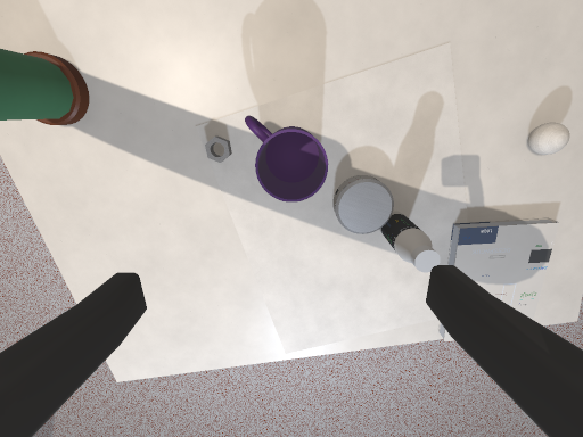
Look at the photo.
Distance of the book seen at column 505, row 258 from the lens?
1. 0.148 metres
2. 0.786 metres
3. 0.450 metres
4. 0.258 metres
3

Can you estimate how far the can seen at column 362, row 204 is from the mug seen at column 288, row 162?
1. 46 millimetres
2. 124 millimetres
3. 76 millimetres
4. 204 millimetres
2

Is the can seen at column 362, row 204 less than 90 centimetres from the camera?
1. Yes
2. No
1

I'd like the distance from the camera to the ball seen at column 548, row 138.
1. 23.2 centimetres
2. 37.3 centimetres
2

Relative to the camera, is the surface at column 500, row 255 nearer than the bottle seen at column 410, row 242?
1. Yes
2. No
2

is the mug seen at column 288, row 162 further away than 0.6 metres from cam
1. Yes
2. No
2

